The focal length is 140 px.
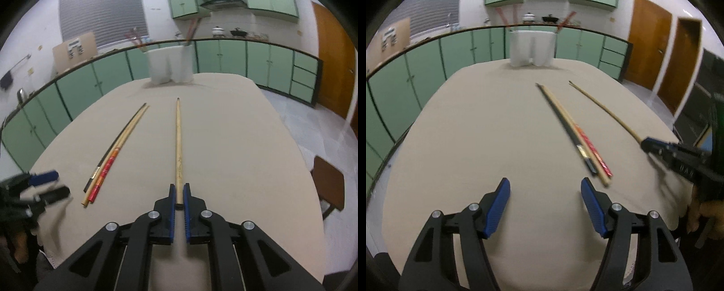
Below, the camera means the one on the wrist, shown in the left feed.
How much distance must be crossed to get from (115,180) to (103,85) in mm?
1527

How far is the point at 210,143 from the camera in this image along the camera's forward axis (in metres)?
0.18

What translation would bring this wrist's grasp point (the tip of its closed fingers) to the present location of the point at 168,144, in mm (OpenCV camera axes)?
(-15, -47, 57)

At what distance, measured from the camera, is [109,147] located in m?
0.20

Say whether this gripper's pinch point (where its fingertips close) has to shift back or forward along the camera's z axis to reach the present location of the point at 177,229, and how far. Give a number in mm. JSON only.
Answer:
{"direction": "back", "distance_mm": 25}

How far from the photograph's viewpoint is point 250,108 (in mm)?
235

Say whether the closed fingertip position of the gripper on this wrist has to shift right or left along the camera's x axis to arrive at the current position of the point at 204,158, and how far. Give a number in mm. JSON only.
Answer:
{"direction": "right", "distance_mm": 29}

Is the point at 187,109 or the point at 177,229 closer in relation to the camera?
the point at 177,229

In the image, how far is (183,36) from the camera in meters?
2.13

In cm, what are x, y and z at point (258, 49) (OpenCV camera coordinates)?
(113.5, -146.7, 128.6)

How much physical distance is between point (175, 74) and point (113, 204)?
1.322 ft

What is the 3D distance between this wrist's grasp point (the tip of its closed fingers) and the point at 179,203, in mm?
14

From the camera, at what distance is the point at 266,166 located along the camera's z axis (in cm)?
13.6

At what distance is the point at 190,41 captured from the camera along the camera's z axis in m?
0.30

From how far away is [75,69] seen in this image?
2.933 ft

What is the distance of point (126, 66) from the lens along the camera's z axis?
131.2cm

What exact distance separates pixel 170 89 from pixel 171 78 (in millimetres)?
82

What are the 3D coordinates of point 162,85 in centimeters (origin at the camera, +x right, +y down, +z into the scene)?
(-5.4, -21.6, 40.5)

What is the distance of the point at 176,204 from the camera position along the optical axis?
0.393ft

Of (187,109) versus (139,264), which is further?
(187,109)

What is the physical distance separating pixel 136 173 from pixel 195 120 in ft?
0.41

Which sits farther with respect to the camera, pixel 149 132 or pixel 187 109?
pixel 187 109

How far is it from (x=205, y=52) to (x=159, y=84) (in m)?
2.18

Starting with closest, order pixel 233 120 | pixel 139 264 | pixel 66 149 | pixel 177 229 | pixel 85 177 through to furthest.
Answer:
pixel 139 264 < pixel 177 229 < pixel 85 177 < pixel 233 120 < pixel 66 149

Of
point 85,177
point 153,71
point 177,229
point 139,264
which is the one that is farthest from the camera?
point 153,71

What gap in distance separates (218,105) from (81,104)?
1.47 metres

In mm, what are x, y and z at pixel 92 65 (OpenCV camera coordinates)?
(-908, -914, 1013)
